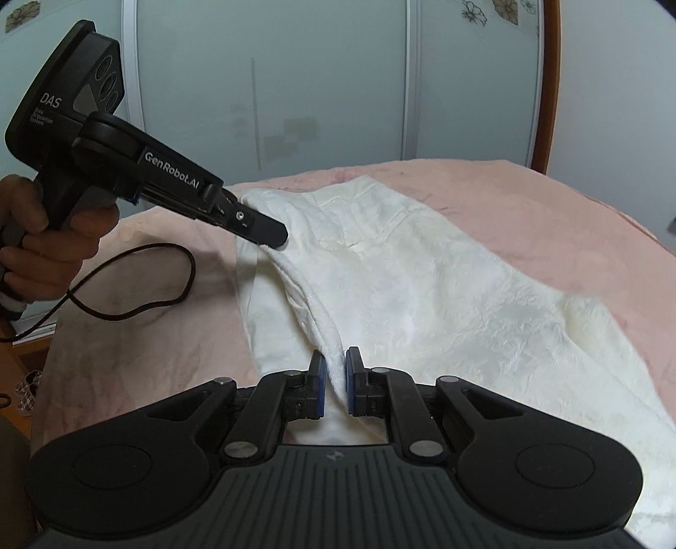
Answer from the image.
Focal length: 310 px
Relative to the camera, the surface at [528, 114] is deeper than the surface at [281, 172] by 226mm.
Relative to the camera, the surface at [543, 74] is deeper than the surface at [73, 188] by 836mm.
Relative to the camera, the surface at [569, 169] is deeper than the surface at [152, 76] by 550mm.
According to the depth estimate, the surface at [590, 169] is 986mm from the camera.
